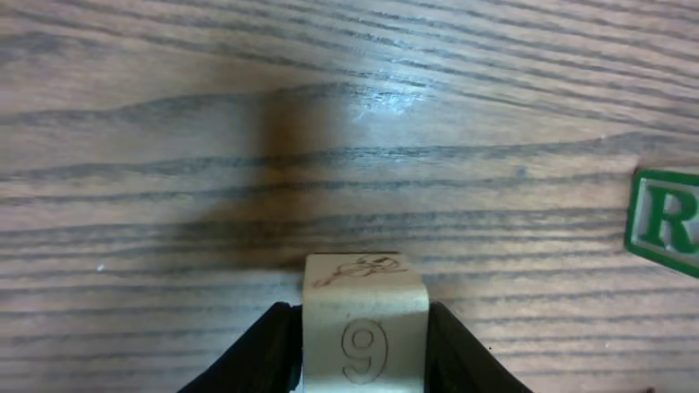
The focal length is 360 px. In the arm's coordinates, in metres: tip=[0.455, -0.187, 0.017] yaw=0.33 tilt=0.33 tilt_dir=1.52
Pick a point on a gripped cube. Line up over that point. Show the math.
Gripped cube: at (364, 289)
Where the gripper would land: (347, 322)
Offset right in the image ≈ 0.003 m
Offset up in the image ≈ 0.012 m
Image right, in the arm's axes = (cos(yaw), sin(yaw)) = (cos(0.33), sin(0.33)) = (0.946, 0.324)
Image up, in the arm's axes = (-sin(yaw), cos(yaw)) = (-0.324, 0.946)
Move = offset right × image right + offset up × image up = 0.003 × (0.946, 0.324) + 0.012 × (-0.324, 0.946) = (-0.001, 0.012) m
Target = tip + move = (0.455, -0.187) + (-0.001, 0.012) = (0.454, -0.175) m
Distance to move = √((-0.001)² + 0.012²) = 0.012 m
Lined up before the move (within 0.02 m)? 0.012 < 0.02, so yes
